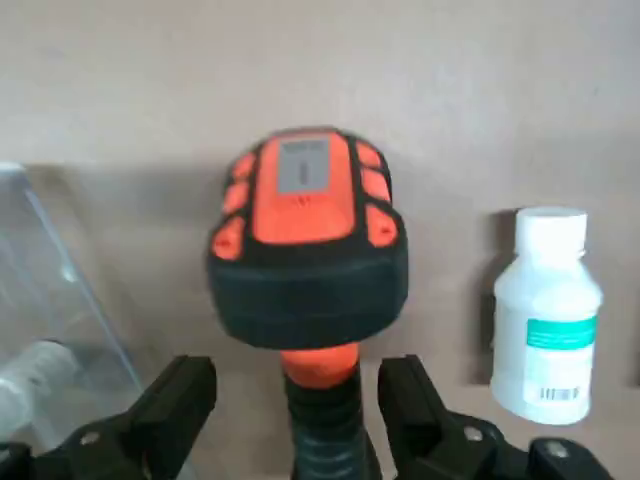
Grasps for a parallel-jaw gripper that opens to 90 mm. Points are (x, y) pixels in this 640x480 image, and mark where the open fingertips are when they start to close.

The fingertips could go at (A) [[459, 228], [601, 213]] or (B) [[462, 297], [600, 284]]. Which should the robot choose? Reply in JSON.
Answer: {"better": "B", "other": "off_balance"}

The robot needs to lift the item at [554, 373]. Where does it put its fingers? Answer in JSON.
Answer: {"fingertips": [[454, 319], [608, 271]]}

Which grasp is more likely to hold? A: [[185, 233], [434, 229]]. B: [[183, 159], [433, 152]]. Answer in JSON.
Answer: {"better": "A", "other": "slips"}

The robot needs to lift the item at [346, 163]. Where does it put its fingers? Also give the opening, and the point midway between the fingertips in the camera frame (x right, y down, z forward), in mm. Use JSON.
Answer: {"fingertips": [[188, 235], [430, 214]], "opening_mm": 83, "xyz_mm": [-5, -6, 133]}

